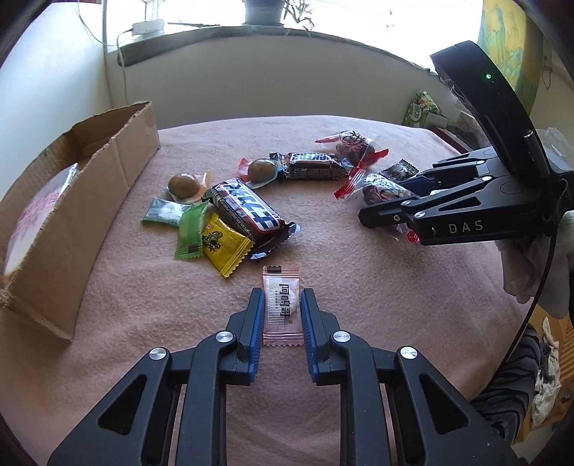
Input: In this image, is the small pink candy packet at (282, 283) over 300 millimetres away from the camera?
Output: Nope
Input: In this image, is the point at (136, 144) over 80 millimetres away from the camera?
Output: Yep
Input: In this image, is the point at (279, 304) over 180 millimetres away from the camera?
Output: Nope
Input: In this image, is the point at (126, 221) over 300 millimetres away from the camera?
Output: Nope
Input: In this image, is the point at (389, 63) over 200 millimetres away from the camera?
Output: Yep
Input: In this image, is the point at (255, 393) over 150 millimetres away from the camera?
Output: Nope
